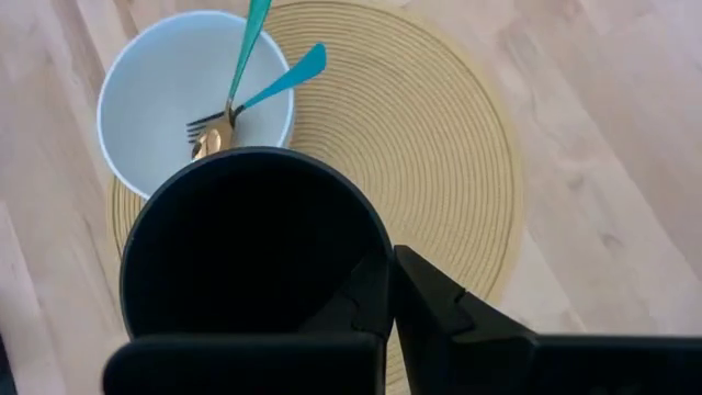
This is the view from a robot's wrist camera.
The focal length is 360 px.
What distance separates the spot at pixel column 619, row 117 from the camera?
Answer: 293 mm
Can you see whether the spot at pixel column 190, row 188 or the spot at pixel column 131, row 45 is farther from the camera?
Answer: The spot at pixel column 131, row 45
Checking: how far is the bowl near column 155, row 89 from my camera right now?
Answer: 290 mm
The spot at pixel column 197, row 46 is how far from the bowl near column 155, row 89?
Answer: 52 mm
Could you work out the distance between the spot at pixel column 168, row 91 and the spot at pixel column 190, row 188?
Answer: 236 mm
Where along the depth axis is the spot at pixel column 668, row 259, counting from the camera?
Answer: 274 mm
the depth at the spot at pixel column 409, row 78?
Answer: 315 mm
